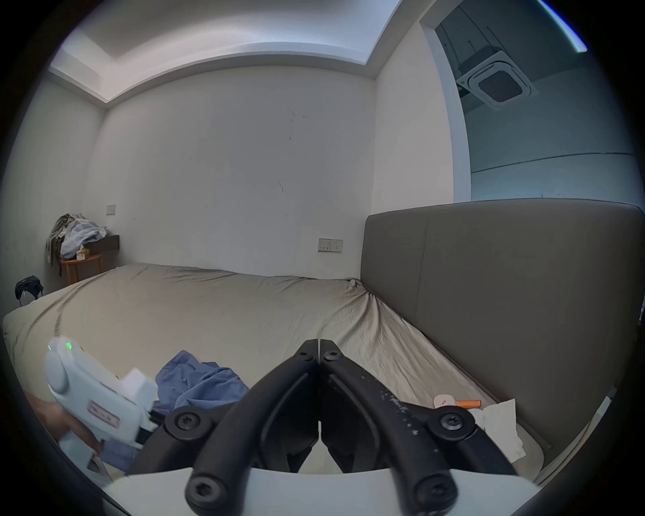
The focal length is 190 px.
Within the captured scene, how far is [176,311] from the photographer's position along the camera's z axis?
24.06 inches

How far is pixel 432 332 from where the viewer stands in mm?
564

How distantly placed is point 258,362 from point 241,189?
1.183m

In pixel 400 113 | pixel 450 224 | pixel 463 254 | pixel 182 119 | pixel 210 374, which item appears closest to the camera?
pixel 210 374

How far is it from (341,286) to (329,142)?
1.069m

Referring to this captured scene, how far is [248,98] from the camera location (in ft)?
3.639

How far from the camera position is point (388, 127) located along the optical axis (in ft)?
3.495

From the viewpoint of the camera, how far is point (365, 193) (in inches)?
53.80

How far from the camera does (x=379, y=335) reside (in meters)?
0.646

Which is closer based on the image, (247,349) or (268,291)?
(247,349)

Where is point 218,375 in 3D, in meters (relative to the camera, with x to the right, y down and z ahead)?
(-0.254, 0.285, 0.363)

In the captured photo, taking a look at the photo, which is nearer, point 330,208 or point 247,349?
point 247,349

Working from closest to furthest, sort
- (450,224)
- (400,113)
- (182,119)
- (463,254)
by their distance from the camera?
(463,254) < (450,224) < (400,113) < (182,119)

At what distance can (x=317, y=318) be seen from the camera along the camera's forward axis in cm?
76.3

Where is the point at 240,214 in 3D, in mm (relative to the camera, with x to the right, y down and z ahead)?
(-591, -315, 1267)

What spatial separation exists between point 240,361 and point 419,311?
25.33 inches

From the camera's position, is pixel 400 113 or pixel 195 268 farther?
pixel 195 268

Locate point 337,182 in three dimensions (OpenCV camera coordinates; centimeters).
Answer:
(10.5, -55.9, 132.7)

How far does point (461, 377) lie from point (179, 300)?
3.732 feet

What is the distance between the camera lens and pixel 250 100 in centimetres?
111.6

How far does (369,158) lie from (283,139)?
673 millimetres

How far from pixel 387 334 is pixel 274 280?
0.836 metres

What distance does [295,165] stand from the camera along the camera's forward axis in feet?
4.155
